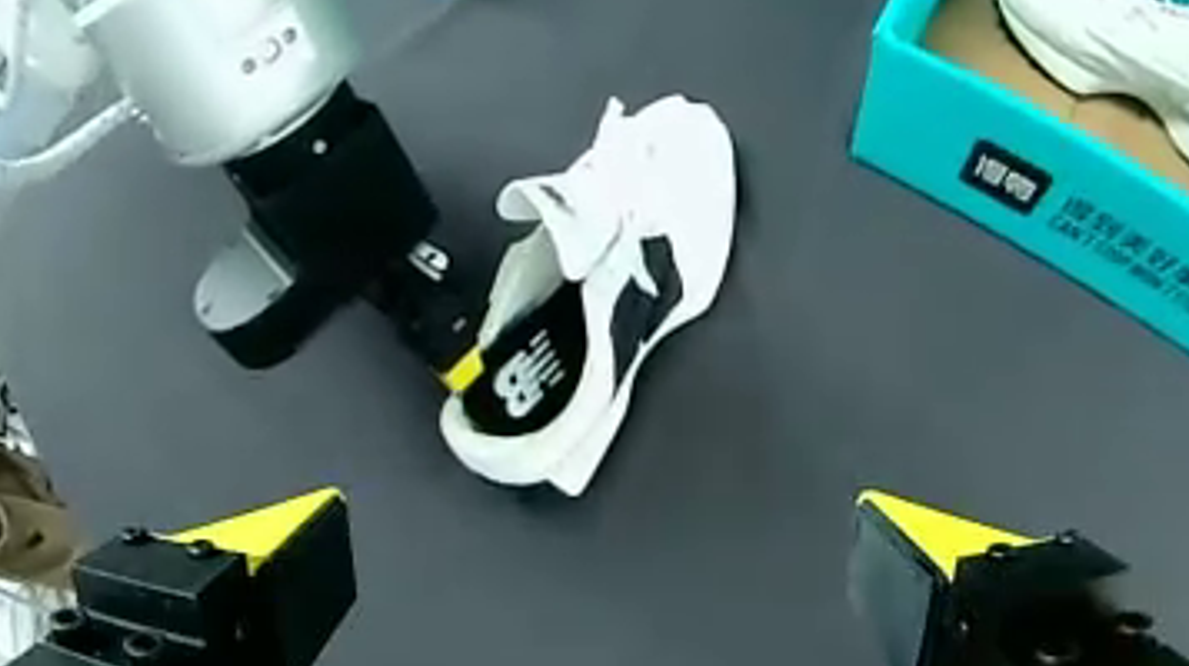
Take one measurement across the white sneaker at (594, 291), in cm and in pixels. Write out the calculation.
Actual span ≈ 13.3 cm
Opposite edges: (501, 267), (694, 317)
Apparent span = √((694 - 501)² + (317 - 267)²) = 199 px
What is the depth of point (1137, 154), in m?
0.444
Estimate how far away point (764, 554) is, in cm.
40.8
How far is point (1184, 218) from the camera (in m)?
0.303
